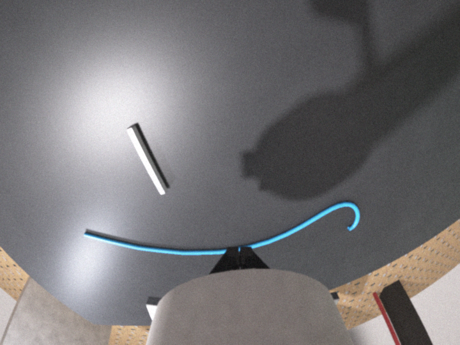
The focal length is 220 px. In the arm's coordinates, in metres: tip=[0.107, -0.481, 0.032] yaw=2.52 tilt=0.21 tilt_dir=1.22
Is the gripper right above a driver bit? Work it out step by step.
Driver bit: at (146, 159)
Spot straight below the gripper: (232, 198)
Error right in the image ≈ -0.067 m
Error up in the image ≈ 0.044 m
Image right, in the arm's axes = (cos(yaw), sin(yaw)) = (cos(2.52), sin(2.52)) = (-0.813, 0.582)
Image up, in the arm's axes = (-sin(yaw), cos(yaw)) = (-0.582, -0.813)
Move = error right · image right + error up · image up = -0.067 · (-0.813, 0.582) + 0.044 · (-0.582, -0.813) = (0.029, -0.075) m
Goal = tip + move = (0.107, -0.481) + (0.029, -0.075) = (0.136, -0.556) m
Length of the move = √(0.029² + (-0.075)²) = 0.080 m
Lined up (within 0.02 m)? 0.080 ≥ 0.02, so no
